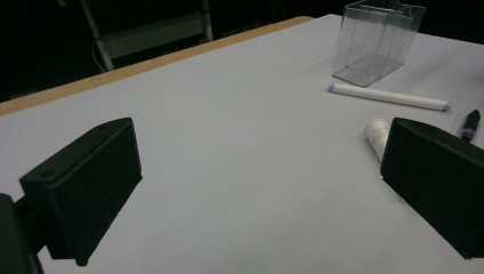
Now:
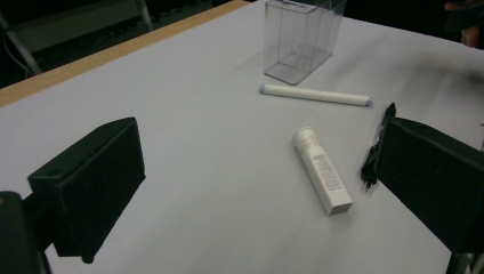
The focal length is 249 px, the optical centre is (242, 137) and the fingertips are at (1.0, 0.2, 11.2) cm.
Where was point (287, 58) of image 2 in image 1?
[355, 64]
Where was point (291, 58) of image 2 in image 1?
[360, 64]
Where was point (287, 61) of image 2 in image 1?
[355, 66]
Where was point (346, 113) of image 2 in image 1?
[420, 115]
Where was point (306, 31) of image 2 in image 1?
[379, 42]
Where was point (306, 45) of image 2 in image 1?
[377, 54]
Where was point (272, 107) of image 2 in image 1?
[340, 104]
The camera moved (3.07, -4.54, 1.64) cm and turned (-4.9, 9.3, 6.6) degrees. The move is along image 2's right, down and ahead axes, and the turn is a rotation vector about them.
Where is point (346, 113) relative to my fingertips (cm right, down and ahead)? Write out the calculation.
Match in image 1: (420, 115)
Lens distortion: small
With the camera's turn undone = (420, 115) rotated by (4.9, -9.3, -6.6) degrees = (362, 80)
Parallax in y = 80 - 113 = -33 px
Pixels from centre = 80 - 137 = -57 px
Depth = (focal length · move down - pixels from centre · move ahead) / parallax = (249 · (-4.54) - (-57) · 1.64) / (-33) = (-1130.46 - (-93.48)) / (-33) = -1036.98 / (-33) = 31.4 cm
Right of the camera = (x - centre x) · depth / focal length = (346 - 242) · 31.4 / 249 = 13.1 cm
Down from the camera = (y - centre y) · depth / focal length = (113 - 137) · 31.4 / 249 = -3.0 cm
From the fingertips = (right, down, depth) - fingertips = (13.1, -3.0, 31.4) - (1.0, 0.2, 11.2) = (12.1, -3.2, 20.2) cm
Would the fingertips close on that exact spot? no
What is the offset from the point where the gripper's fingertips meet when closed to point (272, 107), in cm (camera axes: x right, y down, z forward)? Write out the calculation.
Match in image 1: (340, 104)
Lens distortion: small
With the camera's turn undone = (340, 104) rotated by (4.9, -9.3, -6.6) degrees = (292, 76)
Parallax in y = 76 - 107 = -31 px
Pixels from centre = 76 - 137 = -61 px
Depth = (focal length · move down - pixels from centre · move ahead) / parallax = (249 · (-4.54) - (-61) · 1.64) / (-31) = (-1130.46 - (-100.04)) / (-31) = -1030.42 / (-31) = 33.2 cm
Right of the camera = (x - centre x) · depth / focal length = (272 - 242) · 33.2 / 249 = 4.0 cm
Down from the camera = (y - centre y) · depth / focal length = (107 - 137) · 33.2 / 249 = -4.0 cm
From the fingertips = (right, down, depth) - fingertips = (4.0, -4.0, 33.2) - (1.0, 0.2, 11.2) = (3.0, -4.2, 22.0) cm
Would the fingertips close on that exact spot? no
